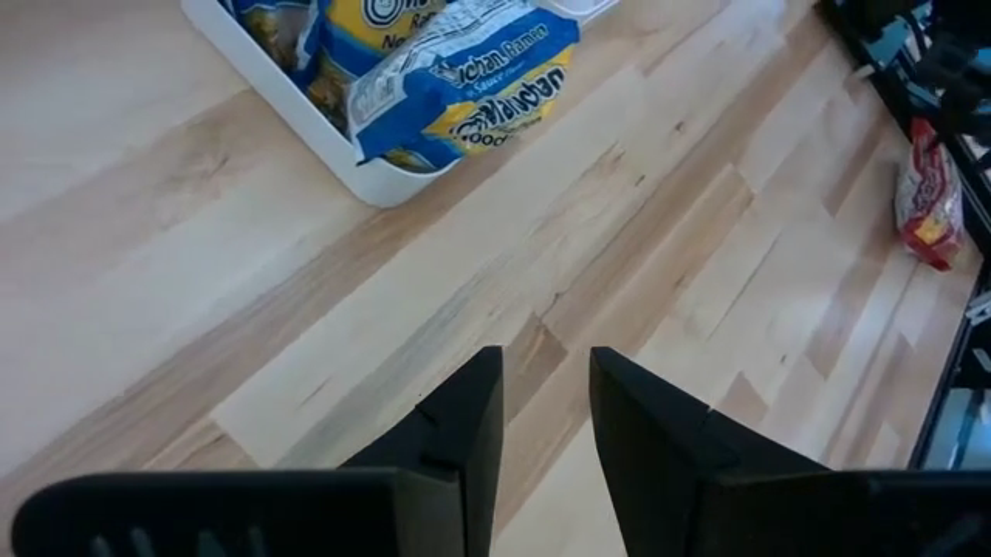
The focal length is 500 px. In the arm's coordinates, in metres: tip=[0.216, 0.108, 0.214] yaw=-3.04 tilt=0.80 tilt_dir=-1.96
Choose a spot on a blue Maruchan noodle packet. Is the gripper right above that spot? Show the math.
Blue Maruchan noodle packet: pixel (473, 98)
Going straight down, the gripper lands at: (360, 425)
Error right in the picture: about 0.014 m
Error up in the picture: about 0.137 m
Picture right, in the arm's axes = (cos(yaw), sin(yaw)) = (cos(-3.04), sin(-3.04)) = (-0.995, -0.101)
Picture up, in the arm's axes = (-sin(yaw), cos(yaw)) = (0.101, -0.995)
Move = error right * picture right + error up * picture up = 0.014 * (-0.995, -0.101) + 0.137 * (0.101, -0.995) = (0.000, -0.138) m
Goal = tip + move = (0.216, 0.108) + (0.000, -0.138) = (0.216, -0.030) m
Length of the move = sqrt(0.000^2 + (-0.138)^2) = 0.138 m
Lined up (within 0.02 m)? 0.138 >= 0.02, so no
